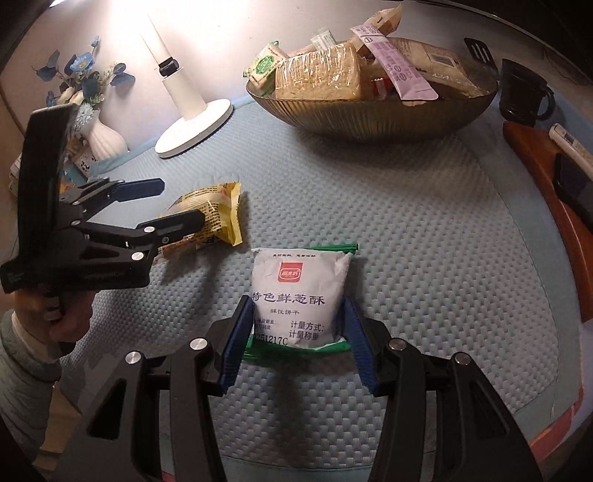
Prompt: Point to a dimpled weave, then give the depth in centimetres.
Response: (426, 230), 13.9 centimeters

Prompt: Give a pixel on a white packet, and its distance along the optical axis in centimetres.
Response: (300, 293), 11.2 centimeters

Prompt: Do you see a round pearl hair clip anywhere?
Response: No

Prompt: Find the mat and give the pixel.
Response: (408, 223)

